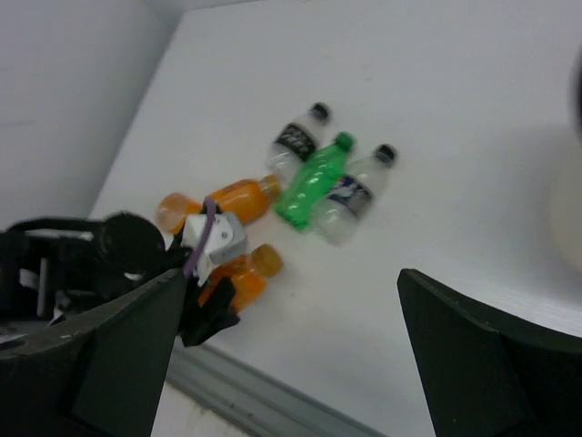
Question: Which one's further back, the point at (155,175) or the green bottle near (314,182)?
A: the green bottle near (314,182)
B: the point at (155,175)
Answer: B

Question: Which one's further back, the point at (229,267) or the point at (198,49)?
A: the point at (198,49)
B: the point at (229,267)
Answer: A

Question: Which one's further back, the point at (281,64) or the point at (255,259)?
A: the point at (281,64)
B: the point at (255,259)
Answer: A

Question: Which one's further back, the point at (452,175) or the point at (18,416)?
A: the point at (18,416)
B: the point at (452,175)
Answer: B

Question: Distance of the point at (255,259) relative to the green bottle near (314,182)?
A: 2.7 cm
B: 14.0 cm
C: 4.6 cm
D: 8.1 cm
Answer: B

Question: If I drew a straight line from the point at (229,267) to the point at (281,64), how long would it be?
A: 42.3 cm
B: 8.0 cm
C: 24.3 cm
D: 13.9 cm
Answer: A

Question: Now find how far the point at (198,49) is from the point at (18,416).
A: 46.4 cm
B: 90.4 cm
Answer: B

